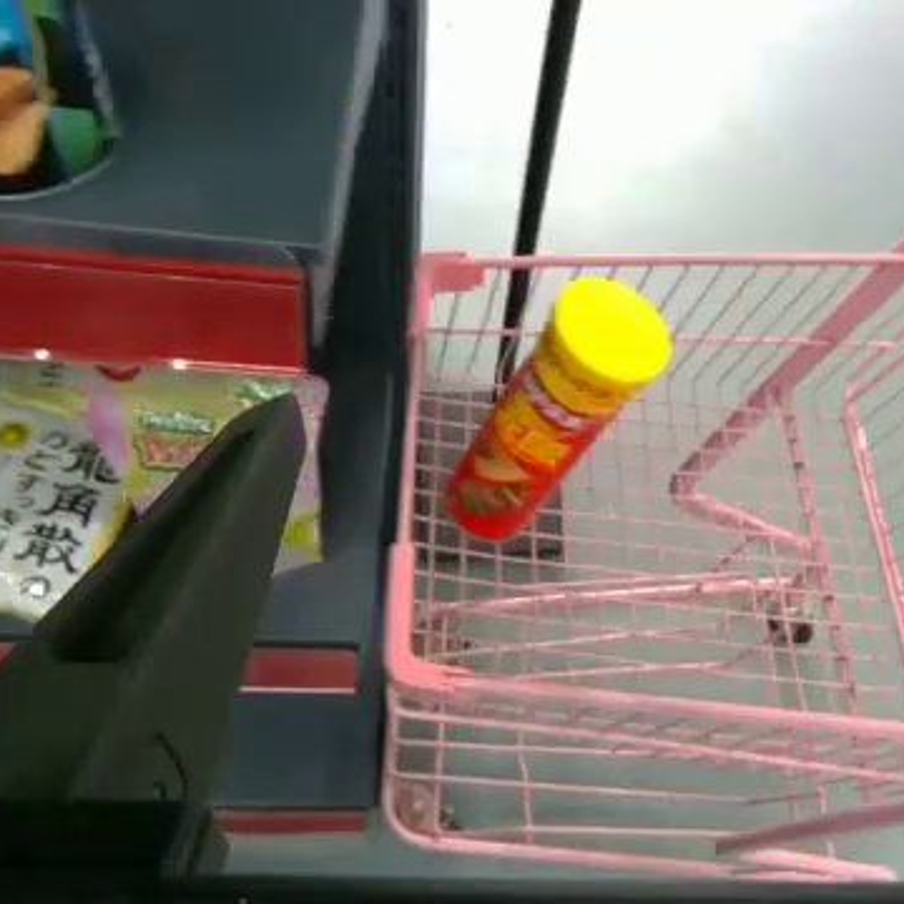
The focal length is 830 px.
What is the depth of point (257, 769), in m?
0.921
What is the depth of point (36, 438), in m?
0.635
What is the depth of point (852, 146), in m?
2.060
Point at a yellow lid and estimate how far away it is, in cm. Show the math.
Pixel: (613, 335)
Edges: (566, 287), (655, 376)
Apparent span = sqrt((655 - 566)^2 + (376 - 287)^2) = 126 px
Physical span ≈ 6.6 cm
Distance from the camera = focal length * physical span / apparent span = 830 * 6.6 / 126 = 43.5 cm
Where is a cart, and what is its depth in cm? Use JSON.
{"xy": [701, 681], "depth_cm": 116.3}
